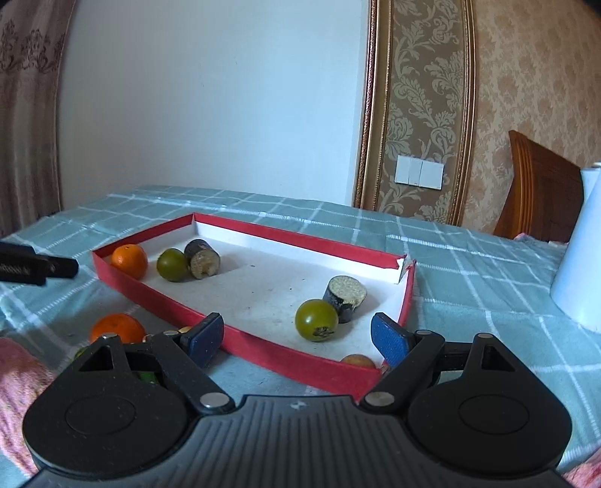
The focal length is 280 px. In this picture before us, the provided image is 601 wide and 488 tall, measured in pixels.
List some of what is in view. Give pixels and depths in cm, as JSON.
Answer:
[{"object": "red box", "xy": [262, 347], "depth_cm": 17.2}, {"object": "dark cut stub", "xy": [203, 258], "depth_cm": 28.4}, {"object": "tangerine", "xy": [129, 260], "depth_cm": 25.7}, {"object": "small brownish fruit", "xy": [358, 361], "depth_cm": 16.7}, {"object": "green tomato", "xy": [172, 264], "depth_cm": 27.0}]

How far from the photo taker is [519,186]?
0.778 meters

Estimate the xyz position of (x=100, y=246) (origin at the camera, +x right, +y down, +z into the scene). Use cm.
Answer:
(-29.6, -0.7, 34.8)

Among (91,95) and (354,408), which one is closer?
(354,408)

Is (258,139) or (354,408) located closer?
(354,408)

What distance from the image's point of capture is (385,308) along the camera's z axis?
0.872ft

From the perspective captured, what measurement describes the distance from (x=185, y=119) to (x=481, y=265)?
0.943m

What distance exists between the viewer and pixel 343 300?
0.748ft

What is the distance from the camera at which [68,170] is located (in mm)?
858

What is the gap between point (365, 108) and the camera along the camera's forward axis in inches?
29.20

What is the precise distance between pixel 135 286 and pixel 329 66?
87.2cm

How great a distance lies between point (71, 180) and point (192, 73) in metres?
0.684

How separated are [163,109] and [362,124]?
67.7cm

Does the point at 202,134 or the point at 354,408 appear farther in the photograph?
the point at 202,134

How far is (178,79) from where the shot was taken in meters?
0.778

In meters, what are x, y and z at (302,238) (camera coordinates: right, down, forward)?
(0.006, -0.015, 0.349)

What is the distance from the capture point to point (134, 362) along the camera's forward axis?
75 mm

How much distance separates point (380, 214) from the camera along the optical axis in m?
0.613
